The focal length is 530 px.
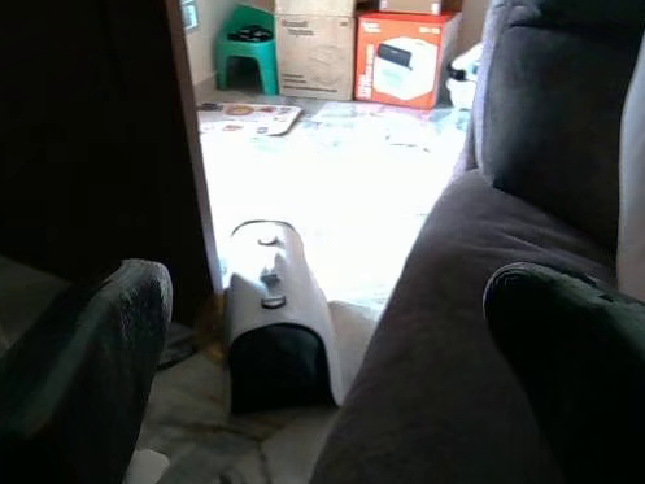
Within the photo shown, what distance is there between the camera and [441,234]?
563mm

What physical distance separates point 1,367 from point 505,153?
0.606 meters

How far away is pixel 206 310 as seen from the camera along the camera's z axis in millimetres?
1063

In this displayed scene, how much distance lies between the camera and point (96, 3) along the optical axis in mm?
877

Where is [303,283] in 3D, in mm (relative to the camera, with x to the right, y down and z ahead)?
(-38, 81, 1020)

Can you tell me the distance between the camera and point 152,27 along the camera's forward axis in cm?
85.7

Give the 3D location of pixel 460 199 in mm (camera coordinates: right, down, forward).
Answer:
(163, -51, 626)

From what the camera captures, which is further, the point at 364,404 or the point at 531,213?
the point at 531,213

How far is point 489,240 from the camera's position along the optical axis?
20.97 inches

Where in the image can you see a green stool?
(247, 51)

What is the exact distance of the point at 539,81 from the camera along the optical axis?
56.5 centimetres

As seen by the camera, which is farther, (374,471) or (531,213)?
(531,213)

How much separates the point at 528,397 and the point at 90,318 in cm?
7.5

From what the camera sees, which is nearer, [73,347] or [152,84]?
[73,347]

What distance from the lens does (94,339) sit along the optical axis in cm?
6.7

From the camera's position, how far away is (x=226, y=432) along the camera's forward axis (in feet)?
3.294

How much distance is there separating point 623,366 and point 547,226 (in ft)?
1.753

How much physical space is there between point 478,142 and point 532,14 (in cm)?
15.3
